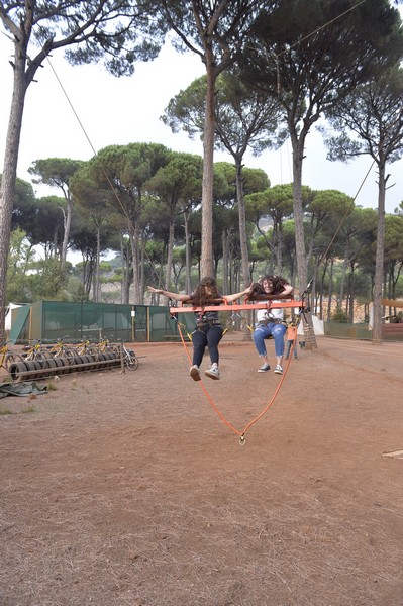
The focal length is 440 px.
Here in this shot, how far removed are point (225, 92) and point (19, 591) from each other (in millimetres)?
20778

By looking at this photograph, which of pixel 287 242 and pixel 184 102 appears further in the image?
pixel 287 242

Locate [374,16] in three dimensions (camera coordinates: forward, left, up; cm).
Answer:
(1405, -548, 909)

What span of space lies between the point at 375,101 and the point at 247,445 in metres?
20.6

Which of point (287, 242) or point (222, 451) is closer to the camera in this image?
point (222, 451)

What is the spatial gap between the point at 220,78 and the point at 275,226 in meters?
15.4

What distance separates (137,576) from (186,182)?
83.0ft

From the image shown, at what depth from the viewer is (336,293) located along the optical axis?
2344 inches

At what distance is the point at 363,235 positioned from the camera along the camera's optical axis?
3656cm

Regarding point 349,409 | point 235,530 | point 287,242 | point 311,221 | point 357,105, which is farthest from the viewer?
point 287,242

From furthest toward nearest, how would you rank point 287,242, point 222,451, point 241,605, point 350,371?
point 287,242 → point 350,371 → point 222,451 → point 241,605

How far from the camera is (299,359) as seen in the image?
45.5 ft

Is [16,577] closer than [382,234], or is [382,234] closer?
[16,577]

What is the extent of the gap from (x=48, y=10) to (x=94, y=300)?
90.3 feet

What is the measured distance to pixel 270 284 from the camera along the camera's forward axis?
544 cm

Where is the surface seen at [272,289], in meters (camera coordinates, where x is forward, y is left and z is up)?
(5.46, -0.87, 0.17)

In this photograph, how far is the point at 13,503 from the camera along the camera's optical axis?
3252 millimetres

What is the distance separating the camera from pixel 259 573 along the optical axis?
2.46 metres

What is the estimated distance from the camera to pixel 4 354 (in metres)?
9.88

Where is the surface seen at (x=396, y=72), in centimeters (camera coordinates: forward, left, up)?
(1917, -844, 1000)

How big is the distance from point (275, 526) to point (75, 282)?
116 ft

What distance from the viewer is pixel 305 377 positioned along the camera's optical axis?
1088 cm

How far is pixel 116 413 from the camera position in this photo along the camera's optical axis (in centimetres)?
684
